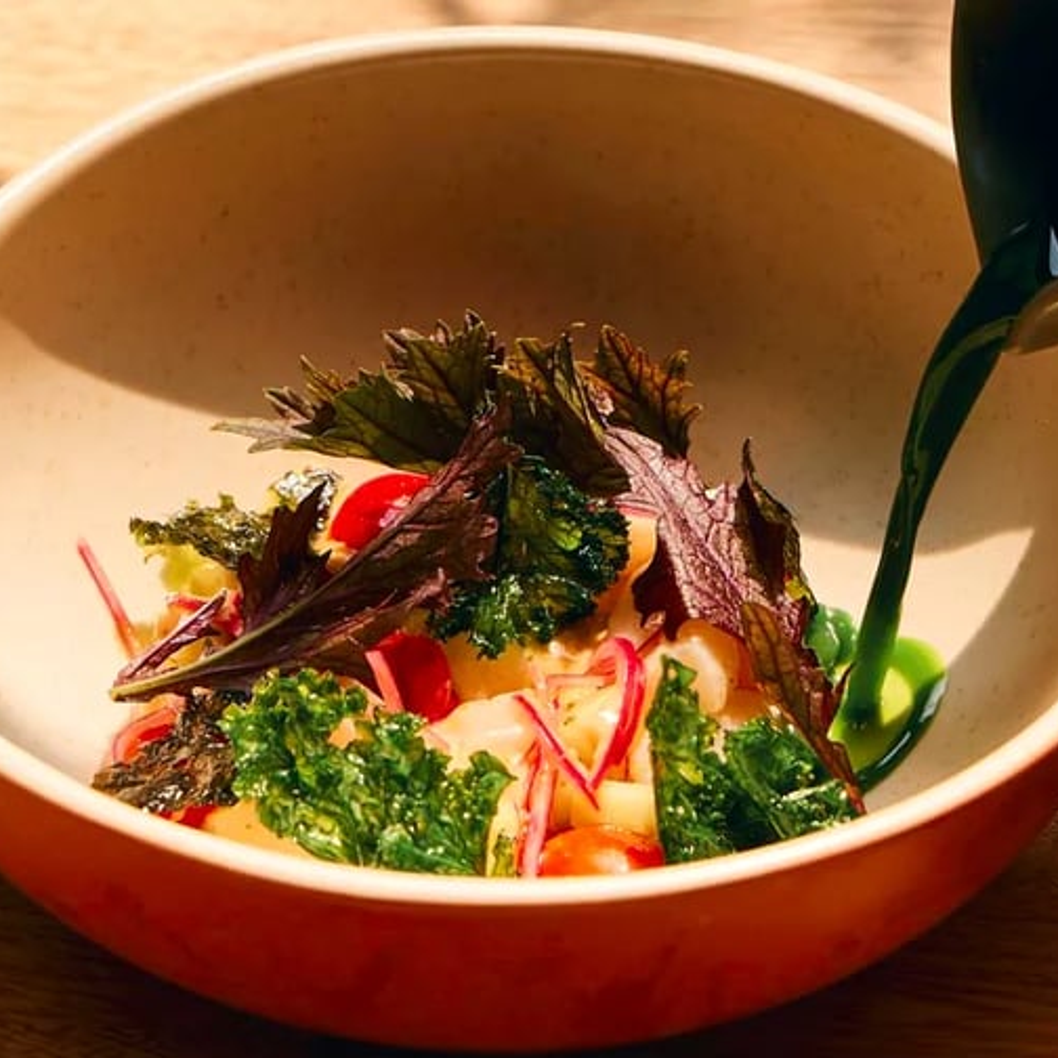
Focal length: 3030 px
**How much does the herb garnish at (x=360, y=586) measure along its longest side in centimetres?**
6.9 cm.

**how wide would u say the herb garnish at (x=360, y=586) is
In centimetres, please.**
2.3 cm.

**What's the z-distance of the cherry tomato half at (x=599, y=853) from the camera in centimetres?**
43.2 cm.

